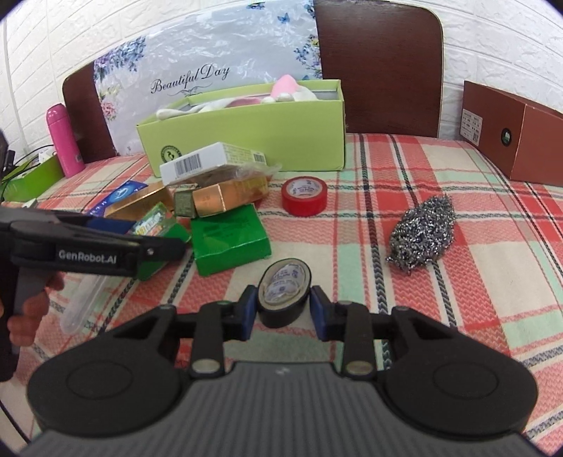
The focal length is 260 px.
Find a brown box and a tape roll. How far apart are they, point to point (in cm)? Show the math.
Brown box: at (489, 115), depth ≈ 27.3 cm
Tape roll: at (303, 194), depth ≈ 25.8 cm
Difference across the image ≈ 32.2 cm
Depth difference = 27.3 - 25.8 = 1.5 cm
Distance = √(difference across the image² + depth difference²) = √(32.2² + 1.5²) = 32.2 cm
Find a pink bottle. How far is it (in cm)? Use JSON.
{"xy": [67, 149], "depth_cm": 47.1}
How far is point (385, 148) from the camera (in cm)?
34.1
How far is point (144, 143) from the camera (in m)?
0.324
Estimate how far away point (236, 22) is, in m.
0.333
